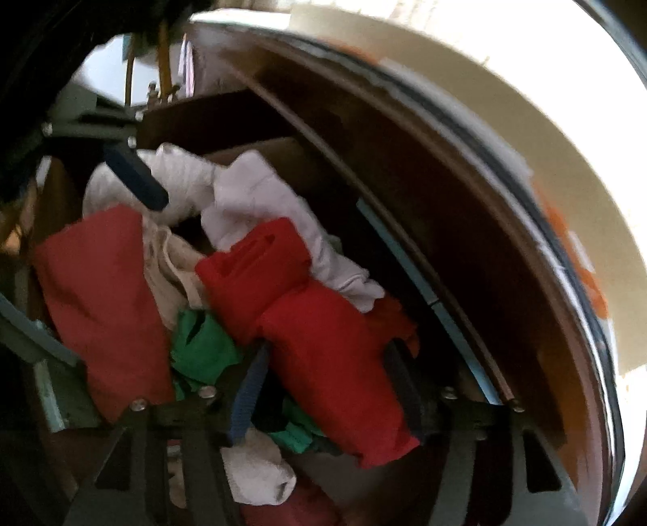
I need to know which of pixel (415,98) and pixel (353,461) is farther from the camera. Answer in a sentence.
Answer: Given pixel (415,98) and pixel (353,461), the farther one from the lens is pixel (353,461).
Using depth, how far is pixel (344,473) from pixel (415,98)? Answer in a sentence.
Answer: The distance from pixel (344,473) to pixel (415,98) is 22.7 cm.
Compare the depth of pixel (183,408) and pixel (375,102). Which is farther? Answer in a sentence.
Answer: Comparing how far pixel (183,408) and pixel (375,102) are from the camera, the farther is pixel (375,102).
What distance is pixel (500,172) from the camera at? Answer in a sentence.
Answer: The z-distance from the camera to pixel (500,172) is 6.5 cm.
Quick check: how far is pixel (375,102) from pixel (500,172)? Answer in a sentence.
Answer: The distance separating pixel (375,102) and pixel (500,172) is roughly 5.8 cm.
